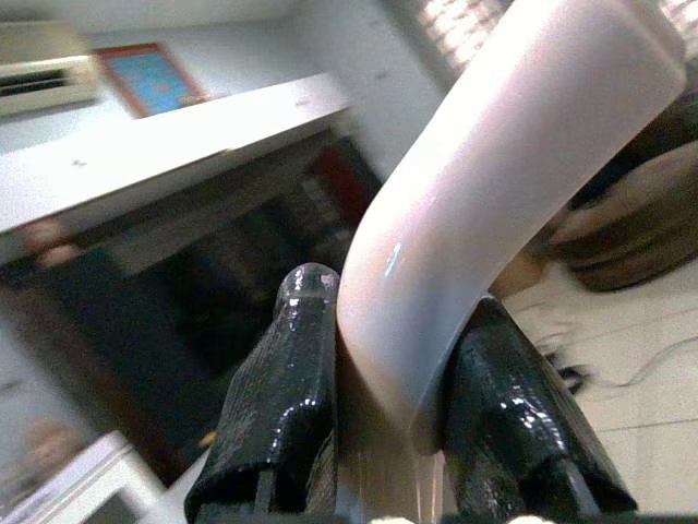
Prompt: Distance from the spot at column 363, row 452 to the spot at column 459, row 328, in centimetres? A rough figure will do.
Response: 3

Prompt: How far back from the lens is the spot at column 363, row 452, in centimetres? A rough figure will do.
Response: 7

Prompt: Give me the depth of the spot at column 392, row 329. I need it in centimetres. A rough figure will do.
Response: 7

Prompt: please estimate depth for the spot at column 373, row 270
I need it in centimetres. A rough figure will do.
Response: 7

